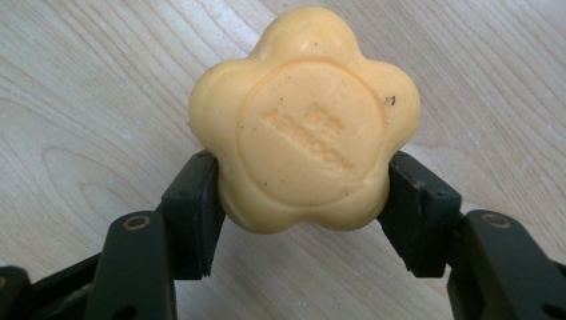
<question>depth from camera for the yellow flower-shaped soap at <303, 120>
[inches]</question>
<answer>approx. 2.6 in</answer>
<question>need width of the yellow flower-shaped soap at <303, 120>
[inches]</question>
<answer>approx. 2.2 in</answer>
